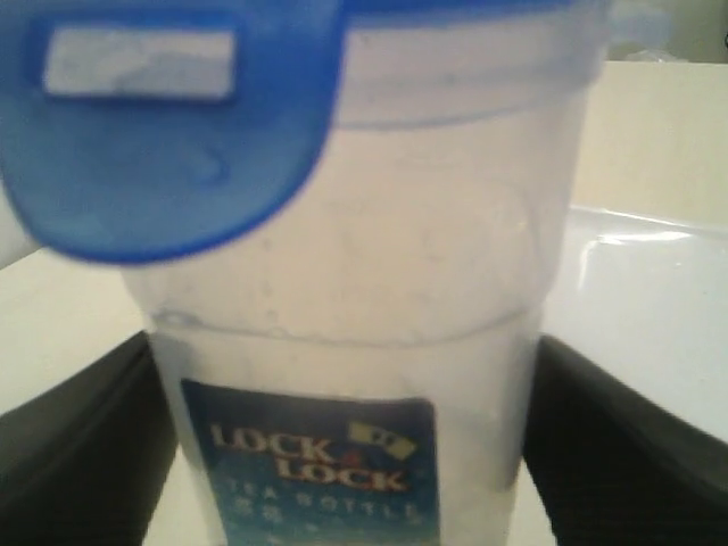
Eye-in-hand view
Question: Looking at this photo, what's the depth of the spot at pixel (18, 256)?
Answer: 15.2in from the camera.

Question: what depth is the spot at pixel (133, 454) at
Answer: The depth is 2.7in.

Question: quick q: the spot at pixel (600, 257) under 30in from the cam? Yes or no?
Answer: yes

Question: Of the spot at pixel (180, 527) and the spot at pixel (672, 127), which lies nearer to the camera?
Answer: The spot at pixel (180, 527) sits closer.

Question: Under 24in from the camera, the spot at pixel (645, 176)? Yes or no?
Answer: yes

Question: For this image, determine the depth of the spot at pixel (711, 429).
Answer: Depth: 8.0in.

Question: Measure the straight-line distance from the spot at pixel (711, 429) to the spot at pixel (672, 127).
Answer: Straight line: 13.5in.

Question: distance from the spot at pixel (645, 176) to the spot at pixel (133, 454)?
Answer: 15.9in

